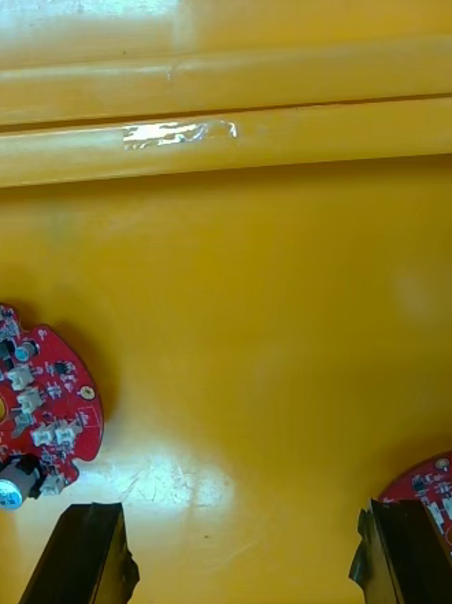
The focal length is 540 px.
**Of point (x=191, y=454) and point (x=160, y=215), which is a longer way from the camera?**
point (x=191, y=454)

**Tell me the distance from the viewpoint to point (x=269, y=470).**
257 mm

**Estimate the distance between the camera and point (x=325, y=569).**
277 mm

**ok so point (x=196, y=580) and point (x=281, y=289), which one is further away from the camera in this shot**
point (x=196, y=580)

